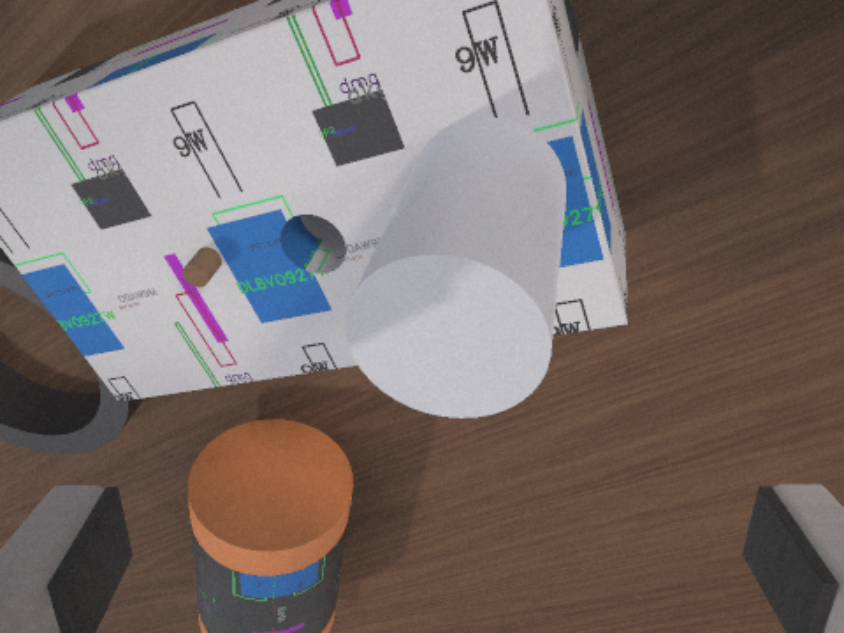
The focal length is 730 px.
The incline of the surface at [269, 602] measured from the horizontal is 20°.
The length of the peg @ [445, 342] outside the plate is 2.1 inches.
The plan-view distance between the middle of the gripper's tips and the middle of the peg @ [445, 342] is 0.6 inches.
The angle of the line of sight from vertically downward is 39°.
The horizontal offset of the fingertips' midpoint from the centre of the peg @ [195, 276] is 2.9 inches.
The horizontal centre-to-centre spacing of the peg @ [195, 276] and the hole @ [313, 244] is 1.2 inches.
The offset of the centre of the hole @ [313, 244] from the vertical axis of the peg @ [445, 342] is 1.8 inches.
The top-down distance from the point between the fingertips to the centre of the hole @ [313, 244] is 1.8 inches.
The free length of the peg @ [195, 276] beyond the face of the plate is 0.3 inches.
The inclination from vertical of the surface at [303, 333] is 90°.
